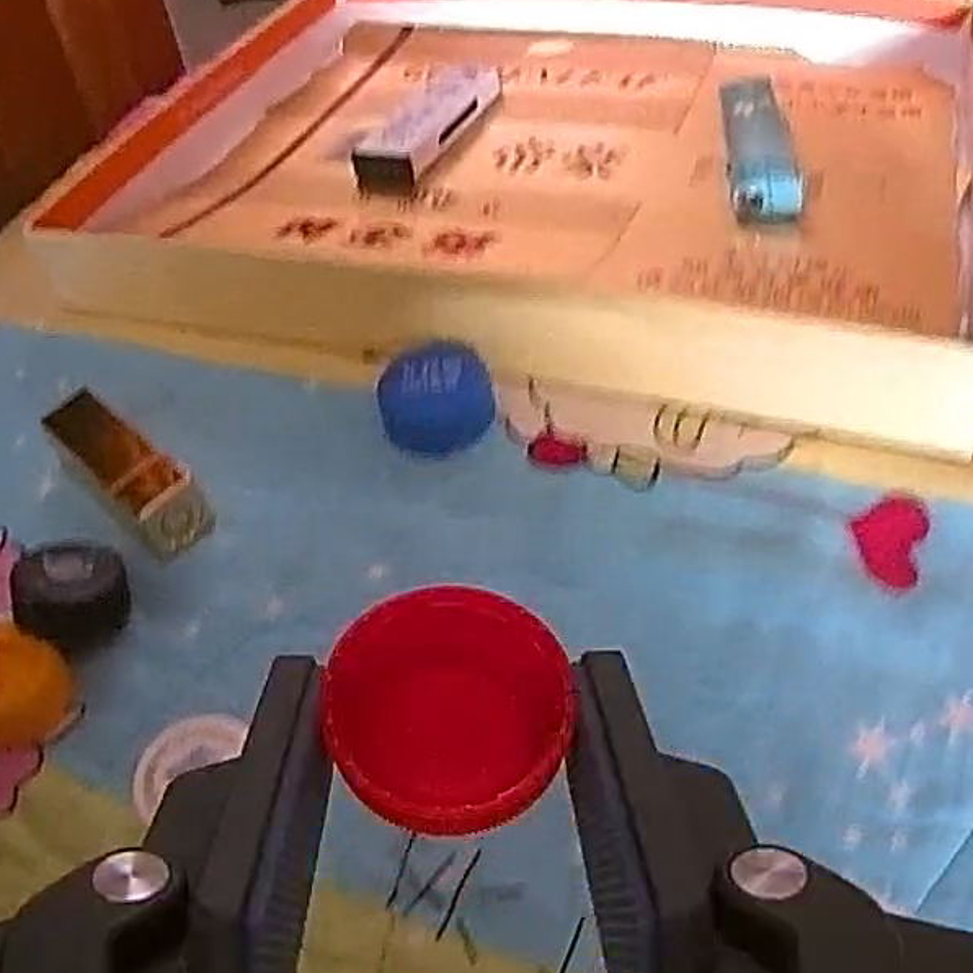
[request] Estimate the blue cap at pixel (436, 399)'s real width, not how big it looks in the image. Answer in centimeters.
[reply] approx. 3.0 centimeters
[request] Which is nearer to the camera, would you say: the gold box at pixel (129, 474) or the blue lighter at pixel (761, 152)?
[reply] the gold box
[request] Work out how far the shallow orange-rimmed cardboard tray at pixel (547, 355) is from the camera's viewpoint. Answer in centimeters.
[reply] approx. 26.1 centimeters
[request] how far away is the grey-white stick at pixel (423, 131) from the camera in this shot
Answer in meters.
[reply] approx. 0.354 meters
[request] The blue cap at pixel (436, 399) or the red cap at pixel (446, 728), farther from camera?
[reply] the blue cap
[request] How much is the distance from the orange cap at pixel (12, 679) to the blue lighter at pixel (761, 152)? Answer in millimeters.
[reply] approx. 267 millimeters
